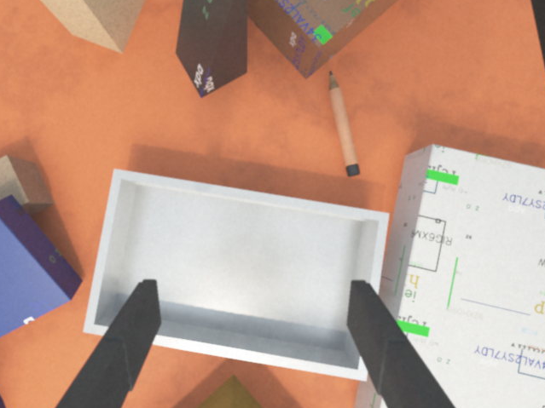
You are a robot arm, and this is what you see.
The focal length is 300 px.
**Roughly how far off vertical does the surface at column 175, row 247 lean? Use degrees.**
90 deg

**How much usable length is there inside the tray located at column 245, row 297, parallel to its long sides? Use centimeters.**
17.8 cm

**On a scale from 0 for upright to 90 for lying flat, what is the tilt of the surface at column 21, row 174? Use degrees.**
0 deg

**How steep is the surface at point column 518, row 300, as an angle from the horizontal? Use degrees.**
0 deg

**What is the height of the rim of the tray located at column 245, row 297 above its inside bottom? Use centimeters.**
2.9 cm

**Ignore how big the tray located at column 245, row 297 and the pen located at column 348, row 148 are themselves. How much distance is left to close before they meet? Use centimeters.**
2.6 cm

